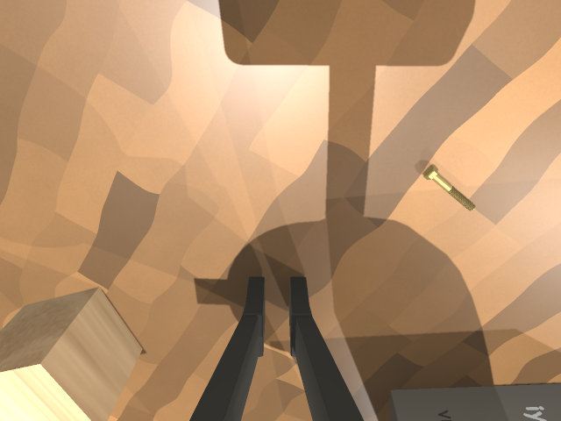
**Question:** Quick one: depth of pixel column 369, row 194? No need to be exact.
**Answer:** 138 mm.

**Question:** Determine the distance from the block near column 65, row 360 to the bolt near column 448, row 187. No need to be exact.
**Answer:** 160 mm.

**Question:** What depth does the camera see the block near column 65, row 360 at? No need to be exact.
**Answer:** 139 mm.

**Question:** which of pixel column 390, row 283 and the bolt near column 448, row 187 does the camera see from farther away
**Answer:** Pixel column 390, row 283.

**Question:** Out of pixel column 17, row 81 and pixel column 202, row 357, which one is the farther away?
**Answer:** Pixel column 202, row 357.

